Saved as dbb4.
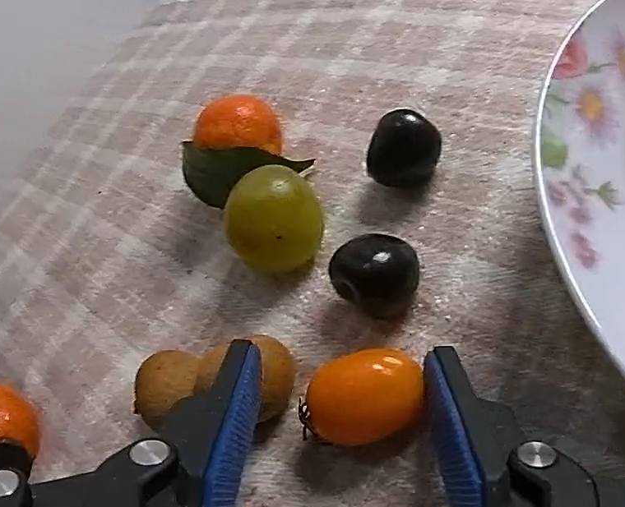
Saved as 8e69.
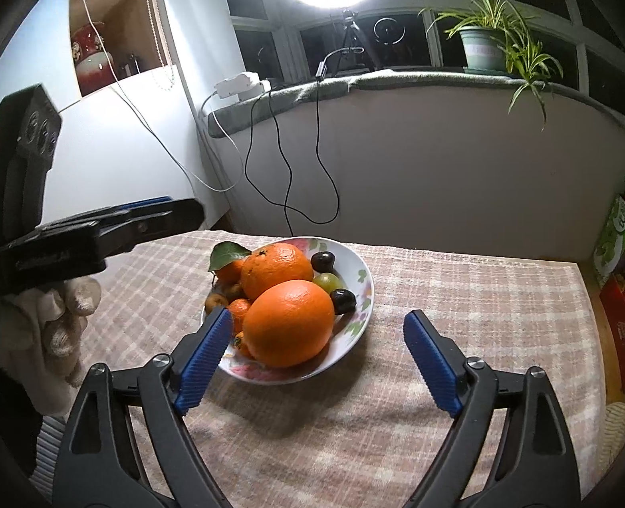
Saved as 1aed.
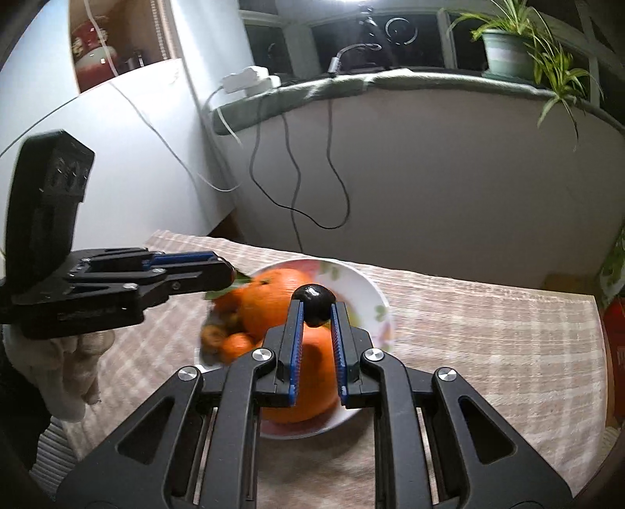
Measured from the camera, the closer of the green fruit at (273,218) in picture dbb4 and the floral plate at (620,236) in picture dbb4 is the floral plate.
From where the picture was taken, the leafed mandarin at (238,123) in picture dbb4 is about 18 centimetres away.
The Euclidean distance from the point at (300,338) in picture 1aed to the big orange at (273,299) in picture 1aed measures 10 centimetres.
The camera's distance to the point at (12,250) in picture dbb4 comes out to 28 centimetres.
